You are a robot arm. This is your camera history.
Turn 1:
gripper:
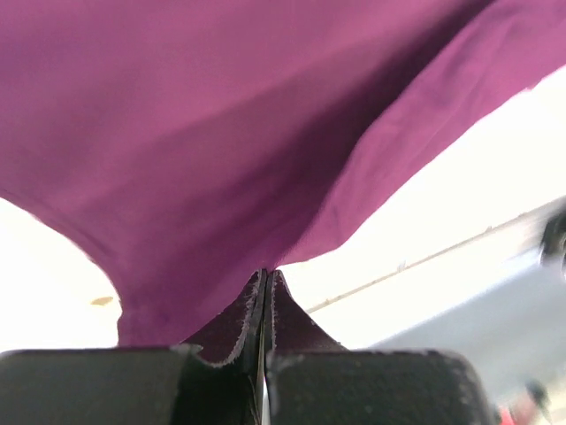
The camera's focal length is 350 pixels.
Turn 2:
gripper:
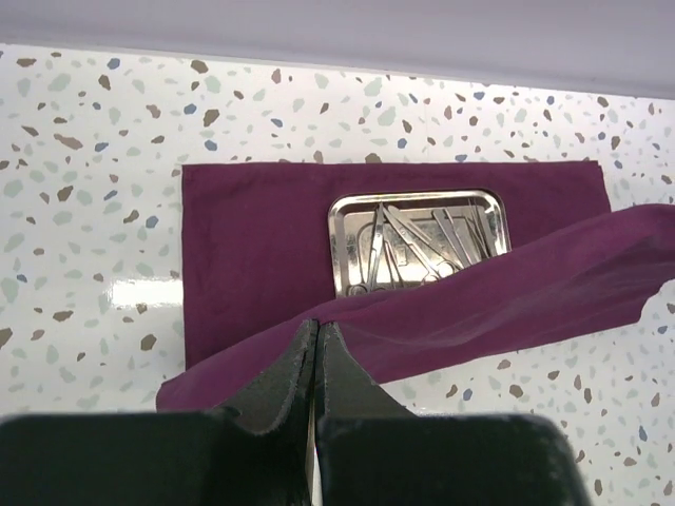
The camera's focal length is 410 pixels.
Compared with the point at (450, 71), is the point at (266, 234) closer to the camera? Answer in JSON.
{"value": true}
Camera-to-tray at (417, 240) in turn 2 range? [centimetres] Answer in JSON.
{"value_cm": 53.3}
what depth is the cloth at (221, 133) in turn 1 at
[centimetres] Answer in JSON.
{"value_cm": 22.1}
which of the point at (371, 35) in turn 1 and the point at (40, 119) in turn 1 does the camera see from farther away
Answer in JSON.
{"value": "point at (371, 35) in turn 1"}
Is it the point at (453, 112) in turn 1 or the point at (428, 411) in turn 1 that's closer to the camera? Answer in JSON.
{"value": "point at (428, 411) in turn 1"}
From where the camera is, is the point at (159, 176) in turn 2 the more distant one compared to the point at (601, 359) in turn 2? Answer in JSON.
{"value": false}
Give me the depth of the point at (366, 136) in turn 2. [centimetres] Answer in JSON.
{"value_cm": 54.0}
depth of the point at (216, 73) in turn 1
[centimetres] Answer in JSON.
{"value_cm": 20.0}
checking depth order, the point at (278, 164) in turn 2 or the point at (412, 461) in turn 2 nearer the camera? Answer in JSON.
{"value": "point at (412, 461) in turn 2"}
